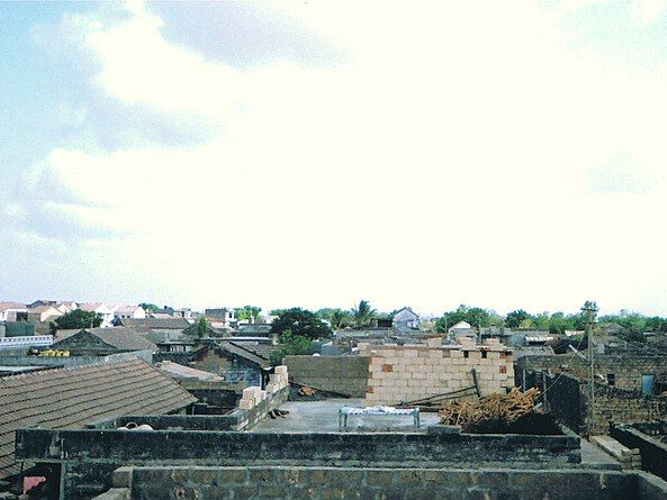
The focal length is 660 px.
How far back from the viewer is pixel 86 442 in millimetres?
9477

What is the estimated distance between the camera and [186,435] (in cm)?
916

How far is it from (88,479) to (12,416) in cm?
501

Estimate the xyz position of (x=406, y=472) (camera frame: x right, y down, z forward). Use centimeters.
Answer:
(87, 265, 778)

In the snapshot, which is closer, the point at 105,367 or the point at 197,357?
the point at 105,367

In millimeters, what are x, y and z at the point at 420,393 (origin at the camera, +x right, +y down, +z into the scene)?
(2012, 3341, 15164)

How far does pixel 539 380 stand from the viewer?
21098 millimetres

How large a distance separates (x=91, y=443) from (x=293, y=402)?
792 cm

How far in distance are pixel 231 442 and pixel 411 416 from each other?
17.8 ft

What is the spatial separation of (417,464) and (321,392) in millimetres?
11108

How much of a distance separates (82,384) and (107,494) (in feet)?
32.9

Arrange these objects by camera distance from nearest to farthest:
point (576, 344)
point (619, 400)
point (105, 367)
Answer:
point (105, 367) → point (619, 400) → point (576, 344)

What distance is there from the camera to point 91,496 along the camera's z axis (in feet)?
30.9

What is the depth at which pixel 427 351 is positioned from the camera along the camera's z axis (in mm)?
15310

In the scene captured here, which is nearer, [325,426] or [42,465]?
[42,465]

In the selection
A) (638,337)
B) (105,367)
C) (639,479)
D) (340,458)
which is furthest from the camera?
(638,337)

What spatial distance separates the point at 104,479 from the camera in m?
9.35

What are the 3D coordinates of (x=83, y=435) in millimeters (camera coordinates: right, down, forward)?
(-3501, 2611, 9446)

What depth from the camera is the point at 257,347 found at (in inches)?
1936

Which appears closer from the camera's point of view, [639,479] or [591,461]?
[639,479]

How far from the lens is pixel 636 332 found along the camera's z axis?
7384 centimetres

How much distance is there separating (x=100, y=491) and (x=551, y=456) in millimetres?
6423

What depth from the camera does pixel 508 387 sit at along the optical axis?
15.2 meters
